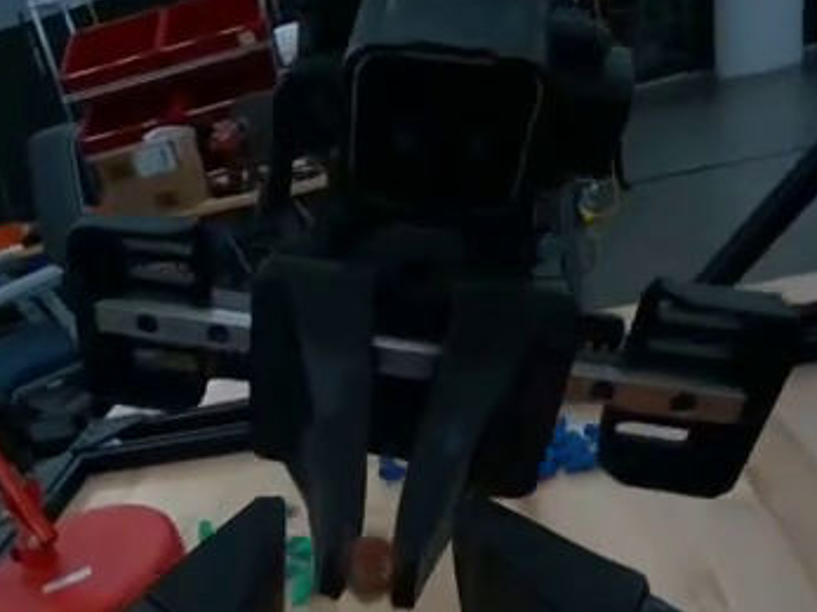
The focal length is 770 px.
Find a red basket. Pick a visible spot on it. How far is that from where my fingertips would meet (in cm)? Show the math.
Where the fingertips would meet: pixel (386, 535), depth ≈ 11.0 cm
Red basket: pixel (114, 50), depth ≈ 368.9 cm
Forward = object depth - fingertip depth = 368.9 - 11.0 = 357.9 cm
Right of the fingertips ≈ -99.0 cm
Down from the fingertips ≈ -173.0 cm
Straight-line distance = sqrt(forward^2 + right^2 + down^2) = sqrt(357.9^2 + (-99.0)^2 + (-173.0)^2) = 409.7 cm
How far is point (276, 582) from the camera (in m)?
0.087
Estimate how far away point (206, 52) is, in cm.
357.5
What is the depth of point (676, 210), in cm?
361.8
